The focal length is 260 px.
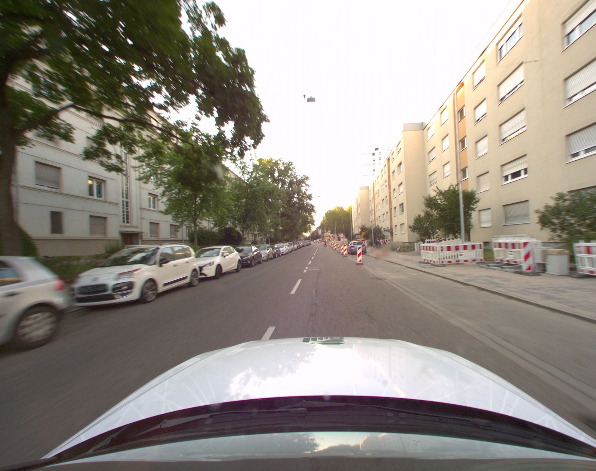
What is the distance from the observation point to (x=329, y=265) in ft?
51.8

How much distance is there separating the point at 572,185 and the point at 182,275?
17.8 m

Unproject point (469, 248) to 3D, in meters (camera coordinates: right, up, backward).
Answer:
(8.57, -0.65, -11.99)

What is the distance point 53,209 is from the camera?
1860 centimetres

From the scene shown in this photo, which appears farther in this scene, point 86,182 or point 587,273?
point 86,182

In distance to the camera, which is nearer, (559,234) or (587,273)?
(587,273)

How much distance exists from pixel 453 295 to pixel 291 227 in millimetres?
66787

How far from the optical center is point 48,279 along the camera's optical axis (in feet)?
15.3

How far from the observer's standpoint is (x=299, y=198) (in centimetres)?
5459

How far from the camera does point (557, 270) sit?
7900 millimetres

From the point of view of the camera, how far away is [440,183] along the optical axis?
88.4 ft

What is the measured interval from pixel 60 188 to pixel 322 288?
68.6ft

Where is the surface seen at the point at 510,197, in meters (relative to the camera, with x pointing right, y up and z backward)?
(14.10, 2.49, -15.71)

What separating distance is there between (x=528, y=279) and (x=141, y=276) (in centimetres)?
1133

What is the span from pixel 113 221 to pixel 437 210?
26.4m

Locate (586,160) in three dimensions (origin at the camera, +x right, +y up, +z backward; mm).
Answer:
(13203, 3404, -10606)

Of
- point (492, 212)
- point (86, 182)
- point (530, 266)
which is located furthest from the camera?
point (86, 182)

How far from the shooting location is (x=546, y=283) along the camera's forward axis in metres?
6.60

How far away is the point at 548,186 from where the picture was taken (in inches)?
500

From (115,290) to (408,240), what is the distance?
31.1 metres

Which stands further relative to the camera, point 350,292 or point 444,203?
point 444,203

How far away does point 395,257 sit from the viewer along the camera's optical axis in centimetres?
1859

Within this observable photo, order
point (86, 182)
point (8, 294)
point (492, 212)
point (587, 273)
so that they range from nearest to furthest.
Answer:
1. point (8, 294)
2. point (587, 273)
3. point (492, 212)
4. point (86, 182)
